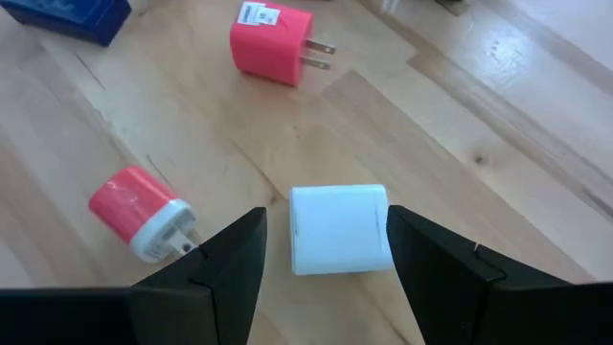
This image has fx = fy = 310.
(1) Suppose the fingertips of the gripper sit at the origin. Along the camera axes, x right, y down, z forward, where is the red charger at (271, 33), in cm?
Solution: (-2.9, -9.2, 5.4)
